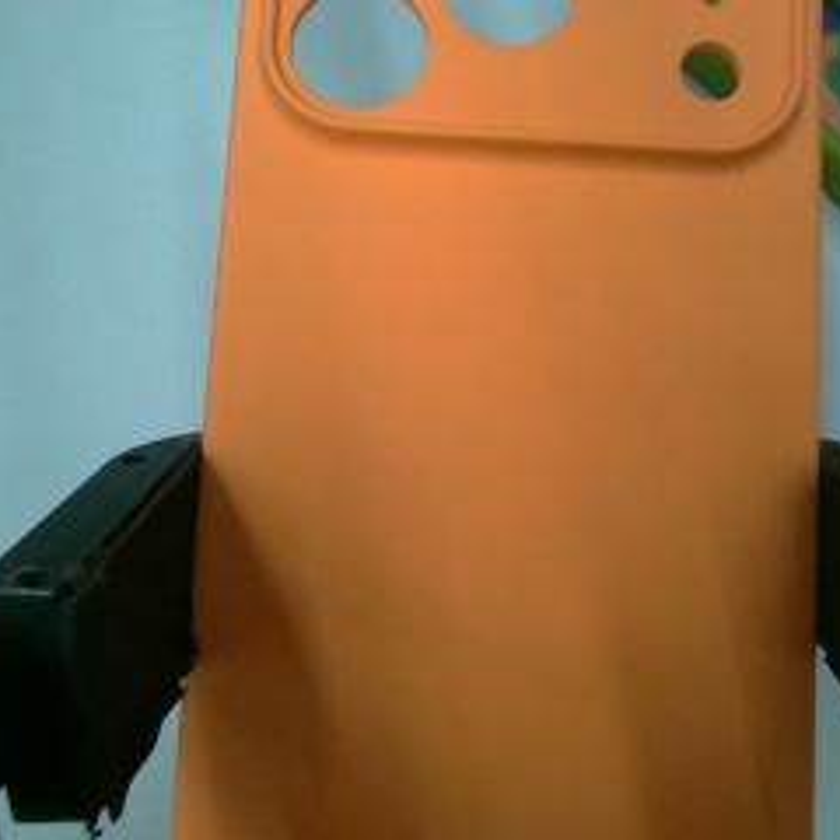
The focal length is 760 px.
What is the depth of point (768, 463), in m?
0.081
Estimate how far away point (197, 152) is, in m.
0.176
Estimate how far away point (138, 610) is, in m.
0.067
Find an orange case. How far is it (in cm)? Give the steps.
Position in the image: (505, 568)
Opposite edges: (208, 419), (813, 419)
Size in the image = 813 - 208 = 605 px
Real size ≈ 6.5 cm
Distance from the camera = focal length × real size / size in the image = 760 × 6.5 / 605 = 8.2 cm
